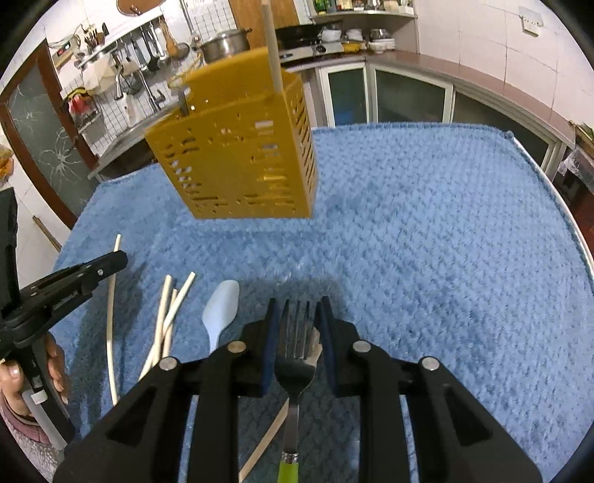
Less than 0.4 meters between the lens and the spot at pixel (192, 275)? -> yes
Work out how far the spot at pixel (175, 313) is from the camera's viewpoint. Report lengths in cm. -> 19.2 centimeters
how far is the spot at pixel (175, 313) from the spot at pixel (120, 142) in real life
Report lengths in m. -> 1.146 meters
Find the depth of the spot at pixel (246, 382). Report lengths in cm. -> 6.3 centimeters
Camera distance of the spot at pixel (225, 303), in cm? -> 18.5 centimeters
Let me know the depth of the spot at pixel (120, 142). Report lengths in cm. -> 80.6 centimeters
